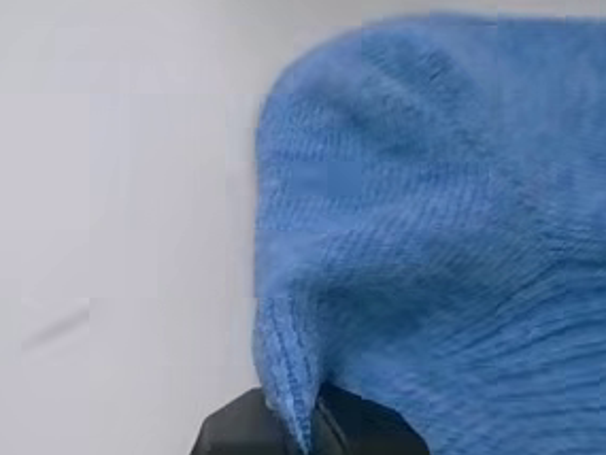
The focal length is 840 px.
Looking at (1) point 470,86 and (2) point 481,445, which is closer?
(2) point 481,445

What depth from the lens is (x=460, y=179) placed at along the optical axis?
0.370ft

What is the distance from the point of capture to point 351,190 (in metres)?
0.115

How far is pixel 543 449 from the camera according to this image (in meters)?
0.096

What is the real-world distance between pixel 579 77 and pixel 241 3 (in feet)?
0.165

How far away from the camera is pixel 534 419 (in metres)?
0.098

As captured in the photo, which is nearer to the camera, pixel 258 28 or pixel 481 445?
pixel 481 445

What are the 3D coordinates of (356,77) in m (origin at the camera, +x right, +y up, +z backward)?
(0.007, 0.021, -0.121)

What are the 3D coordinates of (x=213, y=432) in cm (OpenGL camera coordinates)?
(-0.8, -1.9, -7.7)

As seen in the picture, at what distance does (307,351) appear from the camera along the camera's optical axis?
0.095 metres

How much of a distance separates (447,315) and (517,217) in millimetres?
16

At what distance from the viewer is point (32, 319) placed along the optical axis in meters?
0.109

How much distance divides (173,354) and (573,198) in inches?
2.18

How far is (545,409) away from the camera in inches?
3.92

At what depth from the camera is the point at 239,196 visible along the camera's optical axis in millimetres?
112

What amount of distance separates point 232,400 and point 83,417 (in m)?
0.024

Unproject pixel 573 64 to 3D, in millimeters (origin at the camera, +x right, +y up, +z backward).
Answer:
(38, 22, -124)

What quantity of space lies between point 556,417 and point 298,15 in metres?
0.068

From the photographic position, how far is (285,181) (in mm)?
115

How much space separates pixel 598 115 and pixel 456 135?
0.79 inches

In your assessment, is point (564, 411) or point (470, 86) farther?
point (470, 86)
